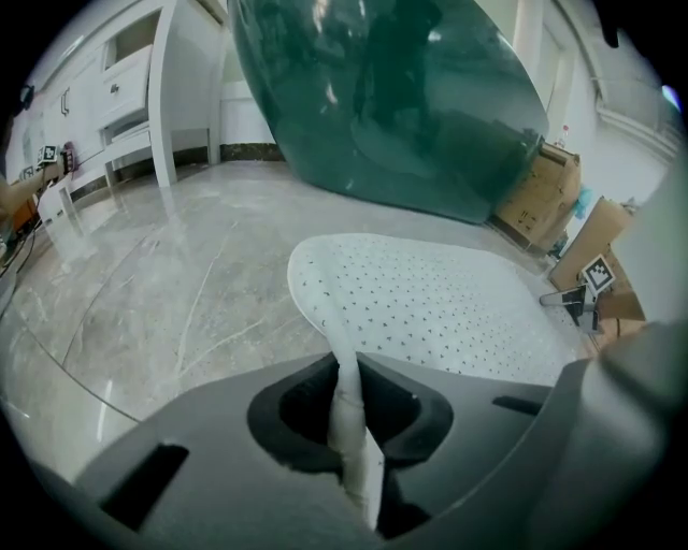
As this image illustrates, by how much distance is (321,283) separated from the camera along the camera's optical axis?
15.1cm

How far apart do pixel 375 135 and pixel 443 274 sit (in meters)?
0.31

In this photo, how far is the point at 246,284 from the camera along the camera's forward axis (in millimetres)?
154

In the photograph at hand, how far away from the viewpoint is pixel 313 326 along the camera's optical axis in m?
0.13

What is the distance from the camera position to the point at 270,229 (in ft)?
0.77

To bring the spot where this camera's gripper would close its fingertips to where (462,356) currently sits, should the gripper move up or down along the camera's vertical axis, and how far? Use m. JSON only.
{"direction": "down", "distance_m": 0.029}

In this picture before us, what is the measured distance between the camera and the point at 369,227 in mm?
303

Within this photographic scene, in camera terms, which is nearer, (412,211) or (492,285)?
(492,285)

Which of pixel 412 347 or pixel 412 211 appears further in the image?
pixel 412 211

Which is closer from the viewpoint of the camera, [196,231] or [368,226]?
[196,231]

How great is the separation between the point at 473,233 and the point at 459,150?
0.29 metres

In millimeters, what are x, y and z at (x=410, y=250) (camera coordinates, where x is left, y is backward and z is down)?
(-109, -257, -40)

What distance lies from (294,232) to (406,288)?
0.18 m

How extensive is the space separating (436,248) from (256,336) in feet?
1.05

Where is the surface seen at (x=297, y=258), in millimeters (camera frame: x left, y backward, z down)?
(50, -169, -18)

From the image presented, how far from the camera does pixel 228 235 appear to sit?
0.676 feet

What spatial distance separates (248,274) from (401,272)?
18.7 centimetres

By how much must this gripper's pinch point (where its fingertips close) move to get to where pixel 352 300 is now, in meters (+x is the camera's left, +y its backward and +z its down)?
(0.000, -0.047, -0.029)

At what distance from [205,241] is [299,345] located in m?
0.20

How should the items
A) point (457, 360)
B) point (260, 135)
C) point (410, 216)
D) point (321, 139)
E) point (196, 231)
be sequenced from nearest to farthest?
point (457, 360), point (196, 231), point (321, 139), point (410, 216), point (260, 135)

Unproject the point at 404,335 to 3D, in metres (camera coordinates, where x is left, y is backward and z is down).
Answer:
(-0.056, -0.141, 0.057)

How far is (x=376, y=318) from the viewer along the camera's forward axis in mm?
150

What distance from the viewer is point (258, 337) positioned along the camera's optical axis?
0.12 meters

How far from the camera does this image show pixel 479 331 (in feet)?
0.52

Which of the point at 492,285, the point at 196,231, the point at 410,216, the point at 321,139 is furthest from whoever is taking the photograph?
the point at 410,216

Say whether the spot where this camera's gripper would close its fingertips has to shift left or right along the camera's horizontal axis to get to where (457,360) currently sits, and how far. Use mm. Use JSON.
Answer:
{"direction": "right", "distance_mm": 102}

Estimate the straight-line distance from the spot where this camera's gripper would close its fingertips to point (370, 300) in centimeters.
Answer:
6.4
